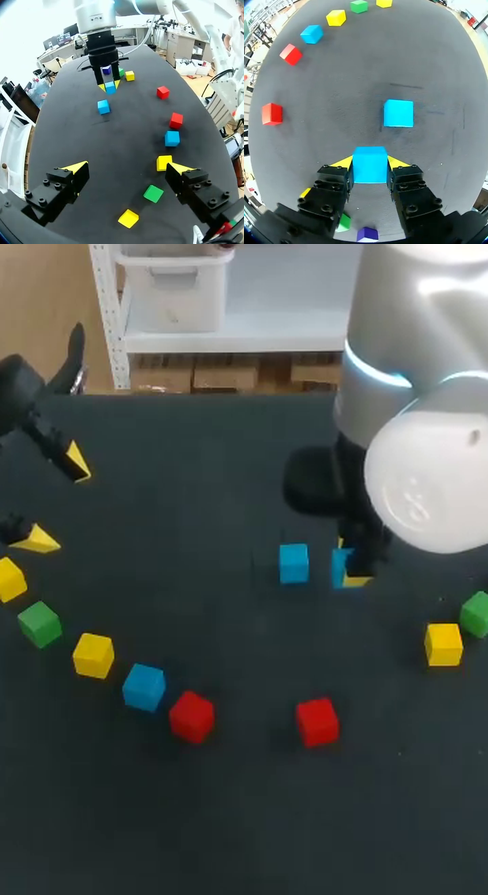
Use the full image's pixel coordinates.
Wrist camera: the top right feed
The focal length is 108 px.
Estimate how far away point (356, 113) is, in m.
0.143
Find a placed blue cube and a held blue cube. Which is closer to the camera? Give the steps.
Placed blue cube: at (398, 113), depth ≈ 11.6 cm
Held blue cube: at (369, 170), depth ≈ 8.3 cm
Compare the depths: 8.3 < 11.6
Closer: held blue cube
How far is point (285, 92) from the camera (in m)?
0.140
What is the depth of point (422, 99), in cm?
14.9
